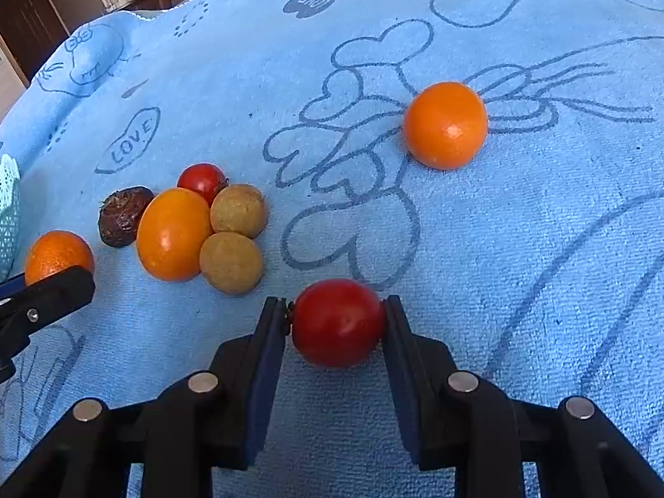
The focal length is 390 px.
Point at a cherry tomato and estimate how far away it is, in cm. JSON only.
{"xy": [339, 322], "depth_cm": 10.6}
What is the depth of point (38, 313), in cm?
12.0
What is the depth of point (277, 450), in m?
0.112
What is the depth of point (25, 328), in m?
0.112
